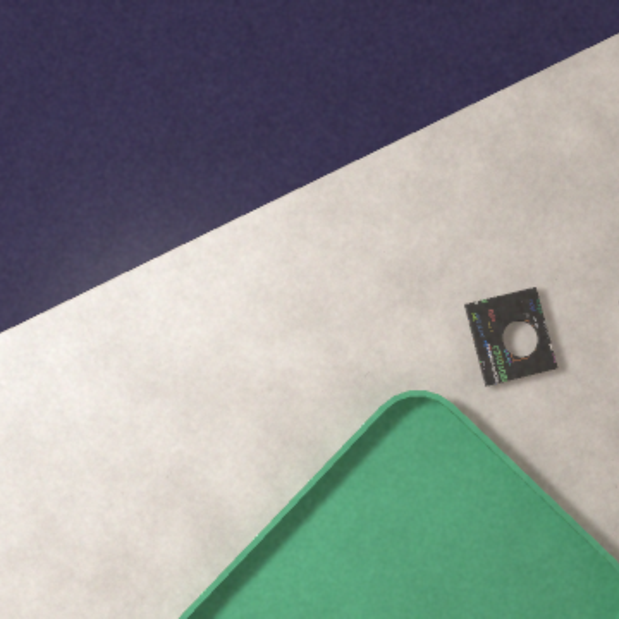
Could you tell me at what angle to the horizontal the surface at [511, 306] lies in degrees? 0
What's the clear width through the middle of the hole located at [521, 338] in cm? 2.8
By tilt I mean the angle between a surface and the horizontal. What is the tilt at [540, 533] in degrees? 0
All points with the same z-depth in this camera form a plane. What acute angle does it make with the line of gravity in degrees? 83
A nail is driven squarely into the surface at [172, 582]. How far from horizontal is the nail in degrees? 90
